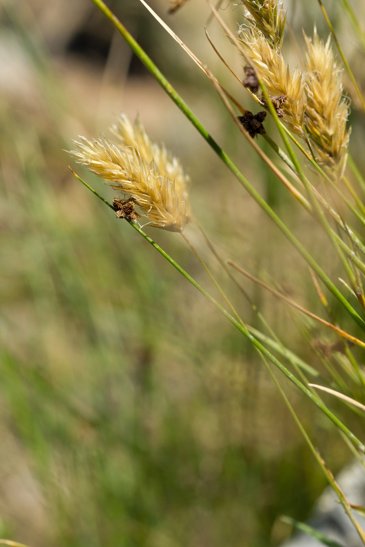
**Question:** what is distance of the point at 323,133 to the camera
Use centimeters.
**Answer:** Along the camera's viewing axis, the point at 323,133 is 11.6 cm out.

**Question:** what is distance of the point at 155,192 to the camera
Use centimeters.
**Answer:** Along the camera's viewing axis, the point at 155,192 is 12.3 cm out.

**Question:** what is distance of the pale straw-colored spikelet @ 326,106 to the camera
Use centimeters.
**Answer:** Along the camera's viewing axis, the pale straw-colored spikelet @ 326,106 is 11.6 cm out.

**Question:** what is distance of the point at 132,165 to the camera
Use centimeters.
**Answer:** Along the camera's viewing axis, the point at 132,165 is 12.2 cm out.

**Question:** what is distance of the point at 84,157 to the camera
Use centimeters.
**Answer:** Along the camera's viewing axis, the point at 84,157 is 12.0 cm out.

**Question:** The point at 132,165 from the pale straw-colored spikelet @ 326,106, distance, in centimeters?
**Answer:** In the real scene, the point at 132,165 and the pale straw-colored spikelet @ 326,106 are separated by 4.2 cm, point to point.

